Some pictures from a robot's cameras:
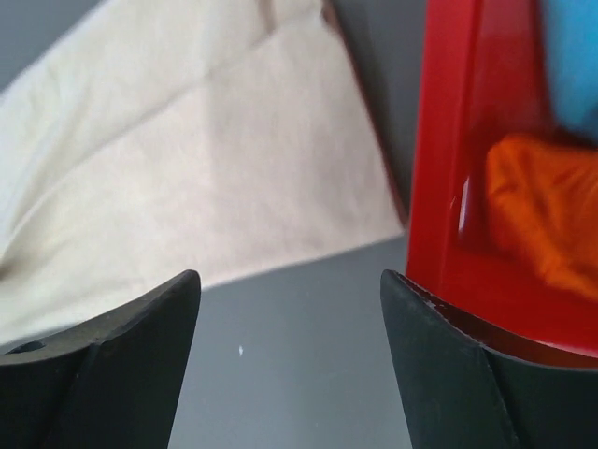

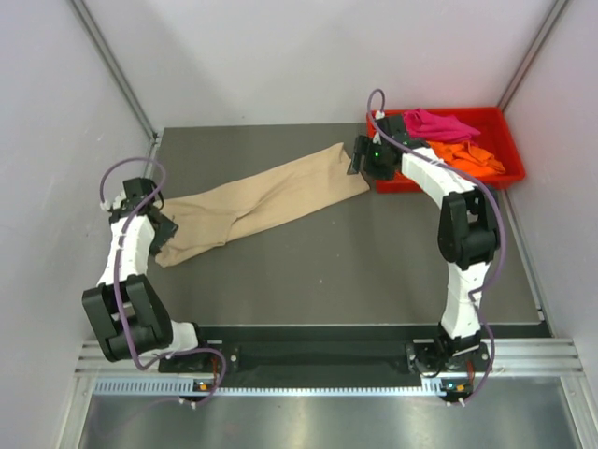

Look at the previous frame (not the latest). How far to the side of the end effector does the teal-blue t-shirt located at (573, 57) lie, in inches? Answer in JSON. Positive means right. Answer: {"right_in": 4.5}
